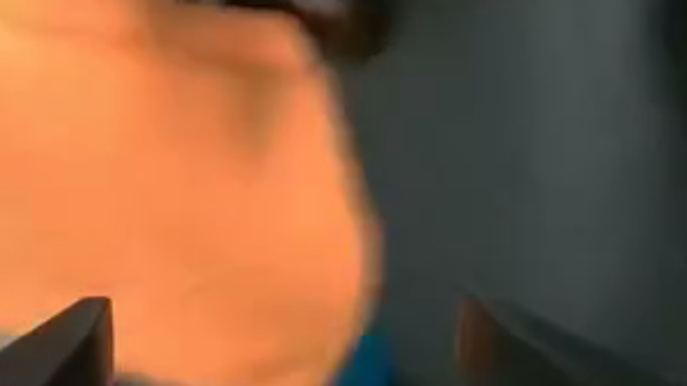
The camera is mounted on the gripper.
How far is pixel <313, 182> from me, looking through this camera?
Roughly 21.9cm.
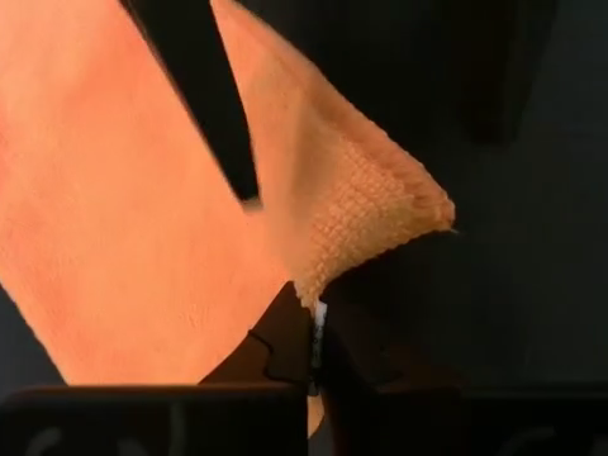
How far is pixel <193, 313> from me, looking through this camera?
Roughly 14.5cm.
